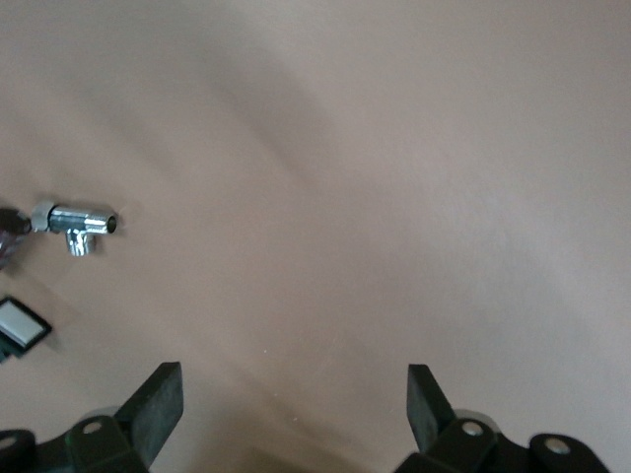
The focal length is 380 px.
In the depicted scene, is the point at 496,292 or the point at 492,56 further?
the point at 496,292

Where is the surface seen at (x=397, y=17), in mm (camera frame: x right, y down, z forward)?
(51, -143, 242)

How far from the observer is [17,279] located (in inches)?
13.51

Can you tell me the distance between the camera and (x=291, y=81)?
26.2 cm

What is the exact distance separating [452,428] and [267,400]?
300mm

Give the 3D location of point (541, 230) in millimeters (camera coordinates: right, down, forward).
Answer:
(169, -8, 287)

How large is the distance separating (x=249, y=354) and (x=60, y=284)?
0.18 metres

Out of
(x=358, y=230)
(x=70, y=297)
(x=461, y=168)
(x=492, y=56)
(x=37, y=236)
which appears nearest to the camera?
(x=492, y=56)

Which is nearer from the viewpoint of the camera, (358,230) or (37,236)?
(358,230)

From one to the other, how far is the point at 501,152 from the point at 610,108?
0.235ft

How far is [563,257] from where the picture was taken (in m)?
0.29

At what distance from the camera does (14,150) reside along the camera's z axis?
29.6 cm

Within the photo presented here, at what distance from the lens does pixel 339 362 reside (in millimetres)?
349

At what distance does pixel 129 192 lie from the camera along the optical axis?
0.991 feet

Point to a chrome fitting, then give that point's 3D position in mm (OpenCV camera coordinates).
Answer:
(74, 219), at (-192, -17, 299)

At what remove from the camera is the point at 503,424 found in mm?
362

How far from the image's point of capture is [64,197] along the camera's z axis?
1.011 feet

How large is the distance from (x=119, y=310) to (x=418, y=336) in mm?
270
